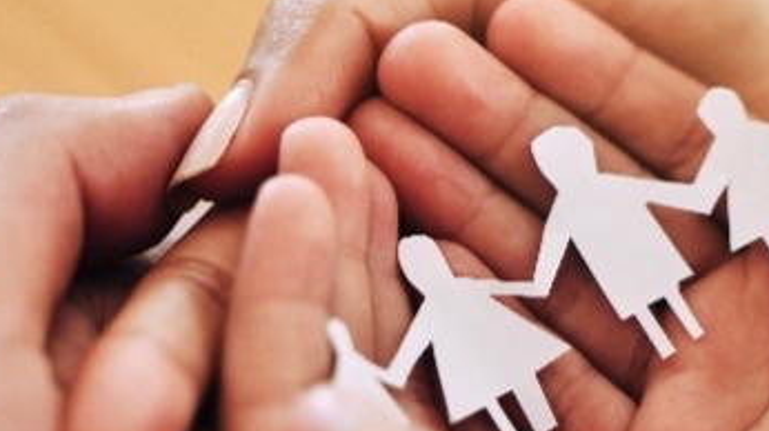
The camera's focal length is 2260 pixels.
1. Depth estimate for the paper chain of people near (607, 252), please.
35.5 centimeters
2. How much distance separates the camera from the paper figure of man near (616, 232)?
35.7 centimeters
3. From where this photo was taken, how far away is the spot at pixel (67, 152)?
32.6 centimeters
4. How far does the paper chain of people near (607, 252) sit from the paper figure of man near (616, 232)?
0.4 centimeters
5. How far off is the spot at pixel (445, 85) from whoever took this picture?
35.9 centimeters
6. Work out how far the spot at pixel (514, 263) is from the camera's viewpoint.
36.2 centimeters
